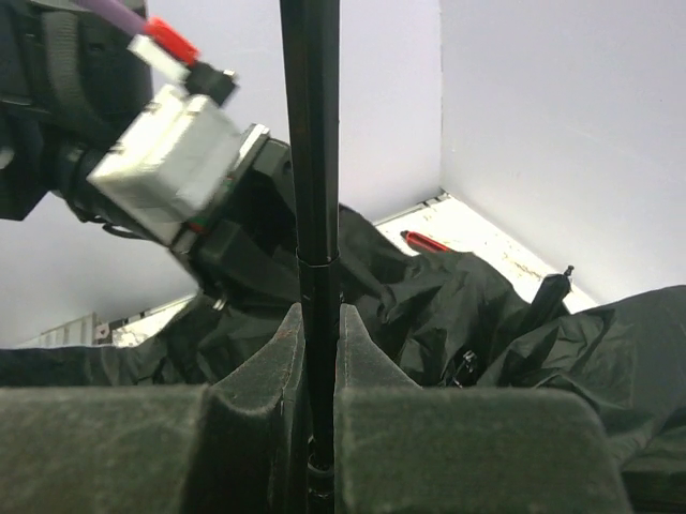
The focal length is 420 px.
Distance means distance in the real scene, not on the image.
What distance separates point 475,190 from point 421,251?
17.7 cm

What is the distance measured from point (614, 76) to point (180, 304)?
74.0cm

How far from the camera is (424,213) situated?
2.812ft

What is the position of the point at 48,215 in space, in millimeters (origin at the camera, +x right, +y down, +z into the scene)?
(-457, -67, 640)

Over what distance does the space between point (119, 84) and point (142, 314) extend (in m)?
0.662

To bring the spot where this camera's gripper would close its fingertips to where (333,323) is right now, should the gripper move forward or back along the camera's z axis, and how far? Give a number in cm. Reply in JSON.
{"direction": "back", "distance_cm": 4.6}

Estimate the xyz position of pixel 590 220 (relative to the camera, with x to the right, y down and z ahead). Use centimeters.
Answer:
(34.8, -5.6, 59.4)

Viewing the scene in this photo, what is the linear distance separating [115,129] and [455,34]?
65.8cm

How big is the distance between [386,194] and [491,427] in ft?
2.859

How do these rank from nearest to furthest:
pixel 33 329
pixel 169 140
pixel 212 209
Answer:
pixel 169 140, pixel 212 209, pixel 33 329

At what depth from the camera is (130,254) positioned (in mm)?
733

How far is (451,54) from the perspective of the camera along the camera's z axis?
0.730 m

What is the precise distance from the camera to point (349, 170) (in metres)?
0.816

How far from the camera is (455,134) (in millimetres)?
814

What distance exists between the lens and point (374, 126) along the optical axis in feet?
2.571

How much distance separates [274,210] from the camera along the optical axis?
238 millimetres

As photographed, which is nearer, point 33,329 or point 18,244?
point 18,244

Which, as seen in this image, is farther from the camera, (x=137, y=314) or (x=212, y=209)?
(x=137, y=314)

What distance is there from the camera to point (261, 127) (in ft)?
0.700

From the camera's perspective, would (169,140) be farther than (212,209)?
No

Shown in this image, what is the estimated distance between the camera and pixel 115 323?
29.99 inches

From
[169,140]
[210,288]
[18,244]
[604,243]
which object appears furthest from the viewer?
[18,244]

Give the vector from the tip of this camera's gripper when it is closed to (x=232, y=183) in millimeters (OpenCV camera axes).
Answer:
(-48, -56, 53)

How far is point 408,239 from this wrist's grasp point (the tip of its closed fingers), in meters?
0.645

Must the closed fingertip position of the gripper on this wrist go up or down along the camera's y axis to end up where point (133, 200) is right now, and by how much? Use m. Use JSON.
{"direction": "up", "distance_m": 0.041}

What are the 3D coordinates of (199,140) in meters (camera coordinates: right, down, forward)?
(-0.049, -0.040, 0.142)

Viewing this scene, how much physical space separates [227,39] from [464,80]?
1.306 feet
